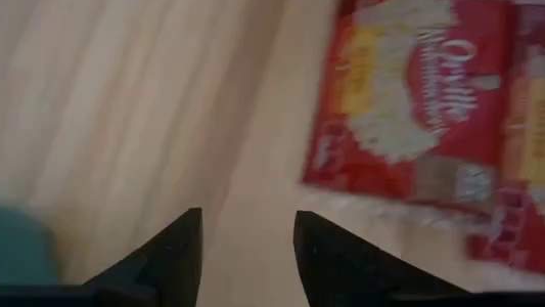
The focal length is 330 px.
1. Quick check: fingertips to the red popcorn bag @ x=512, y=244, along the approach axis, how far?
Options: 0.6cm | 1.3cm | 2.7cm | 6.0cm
6.0cm
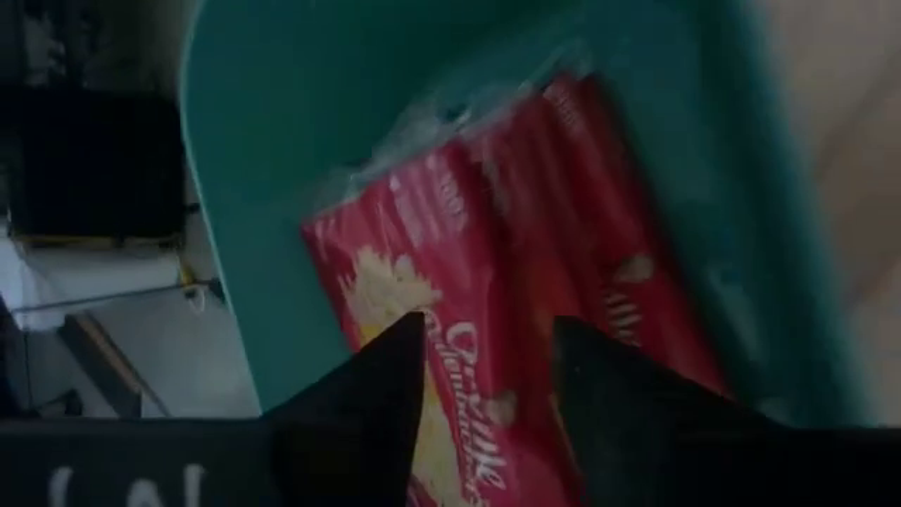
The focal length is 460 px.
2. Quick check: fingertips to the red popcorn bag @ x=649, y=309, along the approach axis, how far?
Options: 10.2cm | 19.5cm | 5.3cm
5.3cm
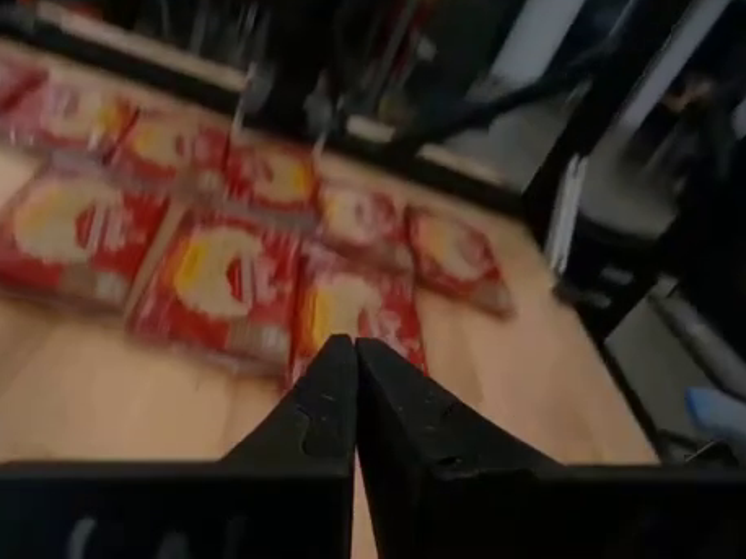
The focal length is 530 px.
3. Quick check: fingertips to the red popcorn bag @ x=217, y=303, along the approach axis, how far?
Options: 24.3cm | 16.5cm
24.3cm
